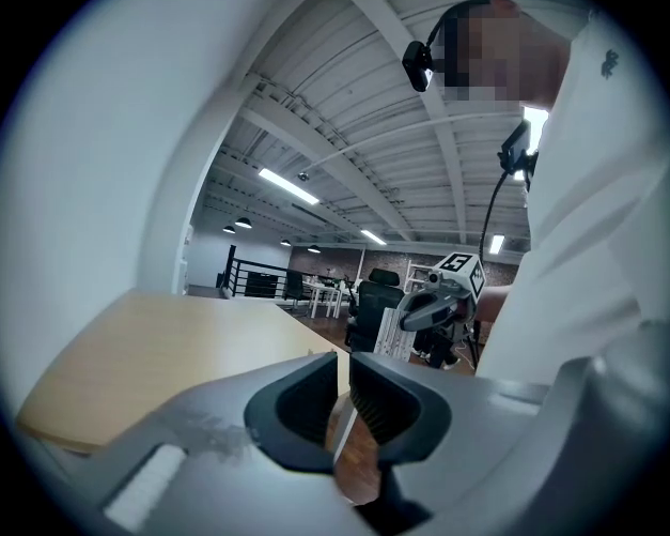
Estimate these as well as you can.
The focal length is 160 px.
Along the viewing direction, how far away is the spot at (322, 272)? Close to 519.0 cm.
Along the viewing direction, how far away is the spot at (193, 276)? Close to 423.1 cm.
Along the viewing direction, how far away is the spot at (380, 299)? Close to 167.8 cm.
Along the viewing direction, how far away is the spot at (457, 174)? Close to 172.6 cm.
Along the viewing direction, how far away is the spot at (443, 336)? Close to 27.5 cm.
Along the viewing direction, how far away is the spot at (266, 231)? Close to 520.2 cm.
